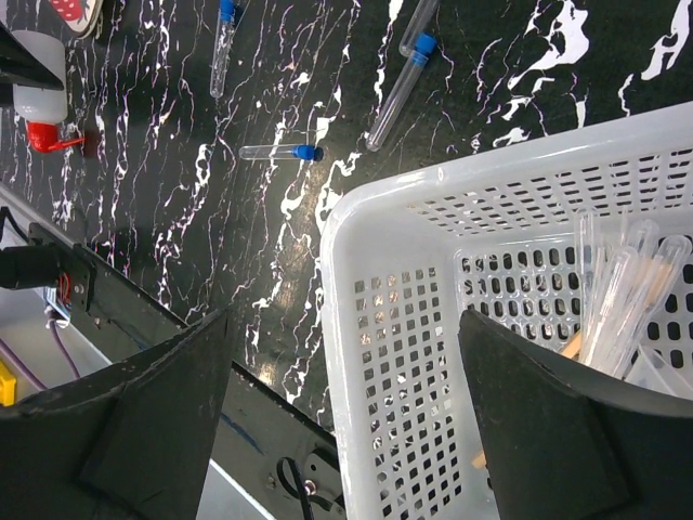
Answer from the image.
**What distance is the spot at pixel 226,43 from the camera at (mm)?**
412 millimetres

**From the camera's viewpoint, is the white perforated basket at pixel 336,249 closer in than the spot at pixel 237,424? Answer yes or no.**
Yes

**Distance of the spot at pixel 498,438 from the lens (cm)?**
11.1 centimetres

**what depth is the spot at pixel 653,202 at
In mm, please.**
200 millimetres

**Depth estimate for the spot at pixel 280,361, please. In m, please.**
0.412 metres

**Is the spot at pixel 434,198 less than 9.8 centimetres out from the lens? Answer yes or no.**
No

